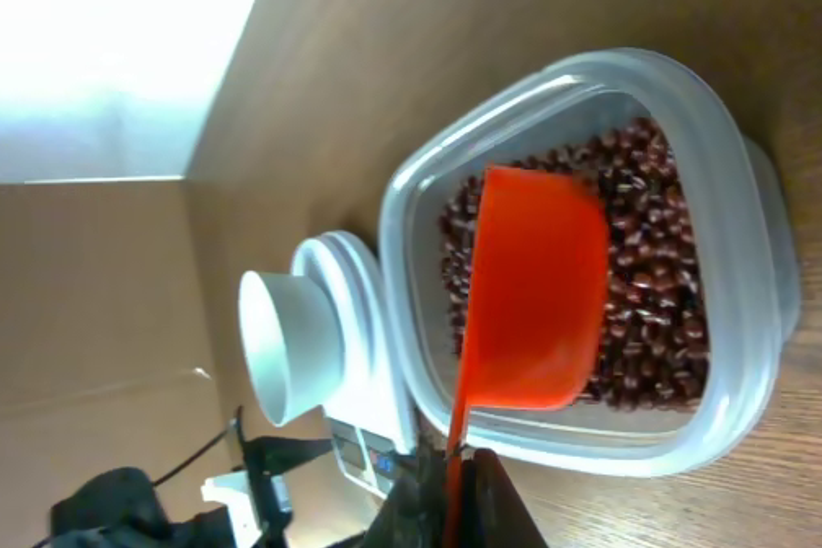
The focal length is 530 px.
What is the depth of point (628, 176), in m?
0.162
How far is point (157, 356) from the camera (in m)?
1.064
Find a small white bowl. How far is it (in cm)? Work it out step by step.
Location: (289, 318)
Endpoints: (280, 274), (303, 411)
Span in pixels = sqrt((303 - 280)^2 + (411 - 274)^2) = 139 px
Actual span ≈ 10.0 cm
Distance from the camera = focal length * actual span / span in pixels = 530 * 10.0 / 139 = 38.1 cm
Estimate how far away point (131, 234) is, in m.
1.069
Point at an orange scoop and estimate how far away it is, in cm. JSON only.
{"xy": [542, 234], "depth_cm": 11.2}
